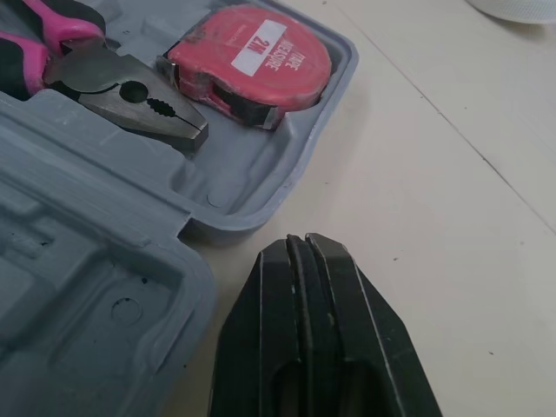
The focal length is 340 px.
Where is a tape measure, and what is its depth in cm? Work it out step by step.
Pixel: (253, 56)
Opposite edges: (189, 32), (319, 95)
Span in pixels = √((319 − 189)² + (95 − 32)²) = 144 px
Physical span ≈ 5.6 cm
Distance from the camera = focal length × physical span ÷ span in pixels = 340 × 5.6 ÷ 144 = 13.2 cm
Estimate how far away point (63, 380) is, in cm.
7.8
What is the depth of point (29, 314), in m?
0.08
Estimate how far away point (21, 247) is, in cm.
8.4
